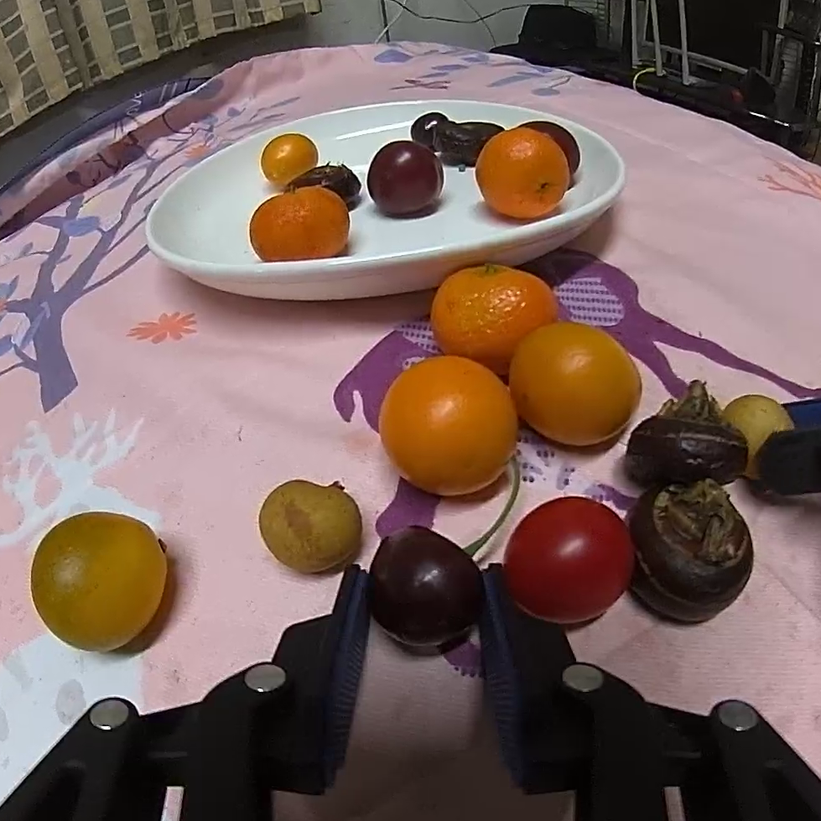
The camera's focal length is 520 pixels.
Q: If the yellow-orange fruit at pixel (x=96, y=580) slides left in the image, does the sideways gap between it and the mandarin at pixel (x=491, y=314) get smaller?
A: no
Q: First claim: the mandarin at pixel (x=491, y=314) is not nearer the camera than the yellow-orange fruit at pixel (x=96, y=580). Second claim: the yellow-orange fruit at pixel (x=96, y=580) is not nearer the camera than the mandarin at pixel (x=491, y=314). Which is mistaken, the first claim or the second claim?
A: the second claim
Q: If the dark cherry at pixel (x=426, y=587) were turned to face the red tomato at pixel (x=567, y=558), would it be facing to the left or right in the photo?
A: right
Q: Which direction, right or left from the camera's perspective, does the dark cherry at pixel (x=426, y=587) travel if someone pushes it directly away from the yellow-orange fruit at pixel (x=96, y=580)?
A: right
